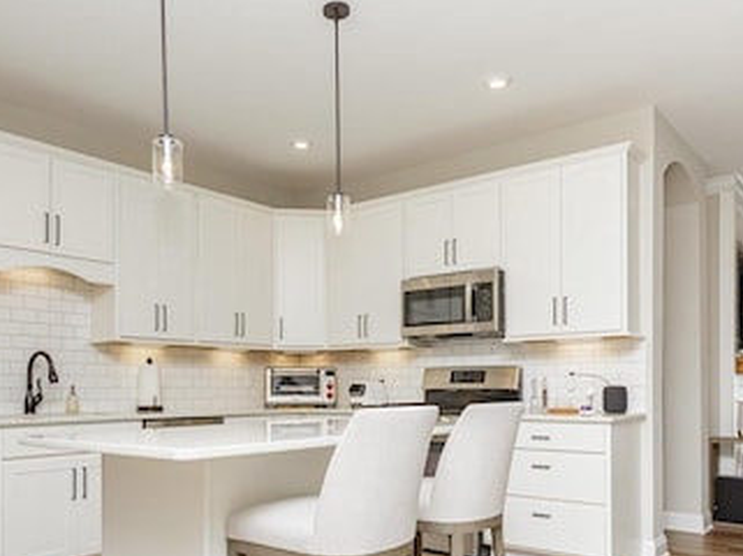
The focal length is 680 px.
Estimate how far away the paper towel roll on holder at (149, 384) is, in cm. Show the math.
Opposite edges: (148, 356), (151, 412)
Real size ~ 37.8 cm
Apparent size = sqrt((151 - 148)**2 + (412 - 356)**2) = 56 px
Distance = focal length * real size / apparent size = 680 * 37.8 / 56 = 459.0 cm
